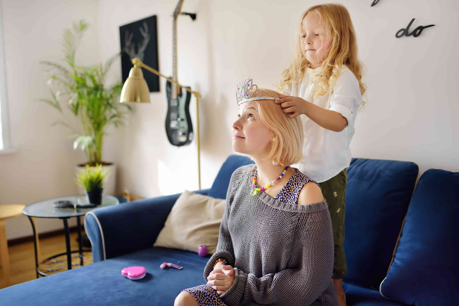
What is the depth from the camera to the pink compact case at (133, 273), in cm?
159.8
